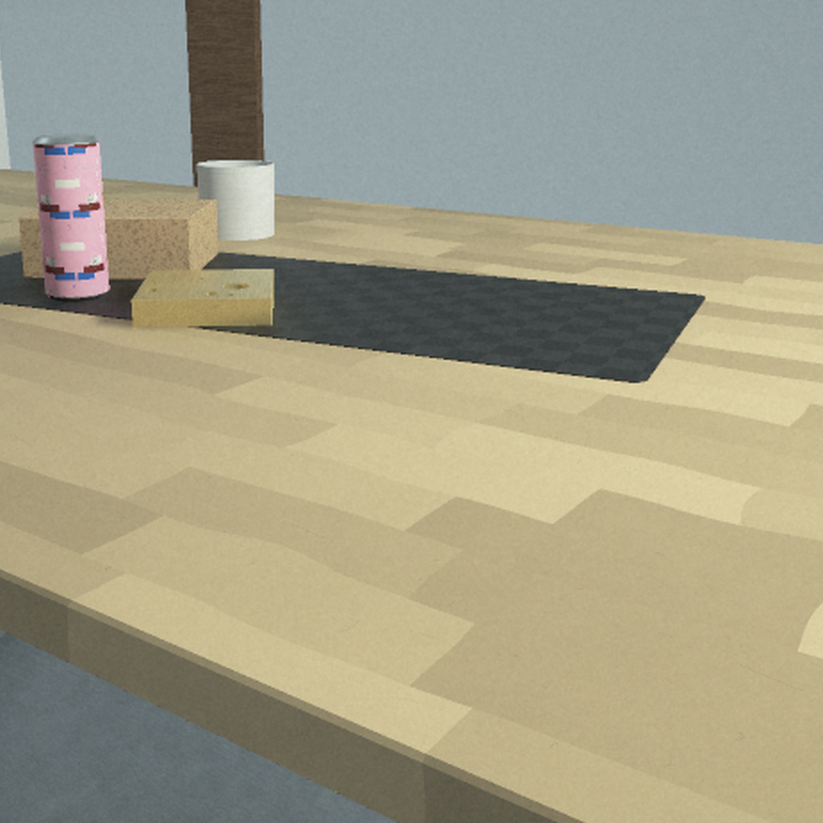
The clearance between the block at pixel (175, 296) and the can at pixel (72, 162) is 3.6 cm.
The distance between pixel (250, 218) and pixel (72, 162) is 35.3 cm.
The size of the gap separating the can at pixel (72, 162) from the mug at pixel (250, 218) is 28.1 cm.
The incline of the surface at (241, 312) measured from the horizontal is 90°.
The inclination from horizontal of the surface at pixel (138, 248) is 90°.
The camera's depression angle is 19°.
